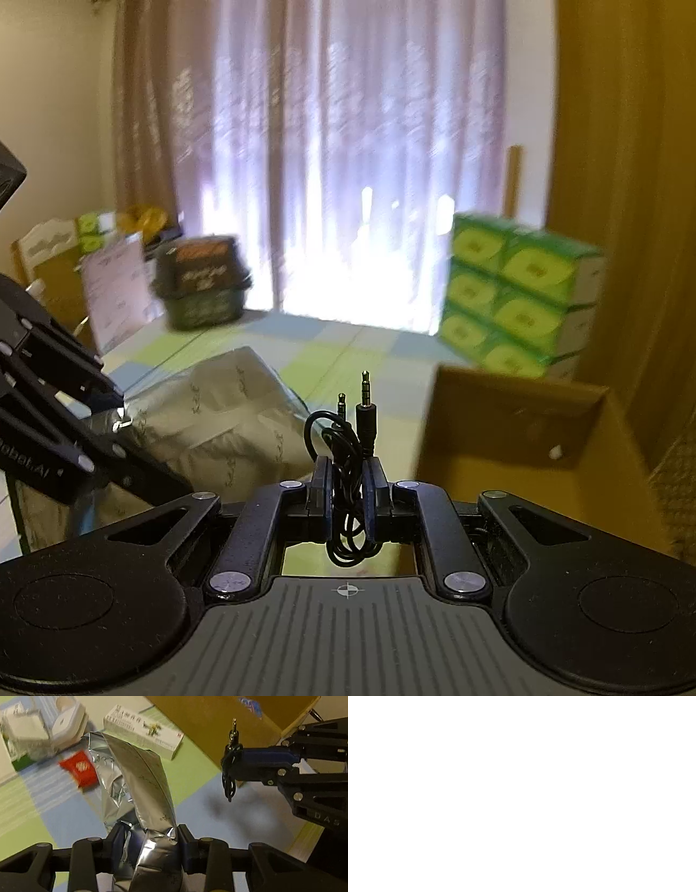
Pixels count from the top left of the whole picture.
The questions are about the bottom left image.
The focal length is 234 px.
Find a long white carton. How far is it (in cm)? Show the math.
Pixel: (144, 732)
Opposite edges: (105, 715), (179, 747)
Apparent size = sqrt((179 - 105)^2 + (747 - 715)^2) = 81 px
Physical size: about 12.9 cm
Distance from the camera = focal length * physical size / apparent size = 234 * 12.9 / 81 = 37.3 cm
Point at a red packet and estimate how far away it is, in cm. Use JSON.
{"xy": [80, 769], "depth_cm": 31.1}
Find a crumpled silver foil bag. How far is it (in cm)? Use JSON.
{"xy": [139, 785], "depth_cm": 13.5}
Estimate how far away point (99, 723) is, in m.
0.388
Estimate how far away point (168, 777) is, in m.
0.353
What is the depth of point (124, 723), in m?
0.361
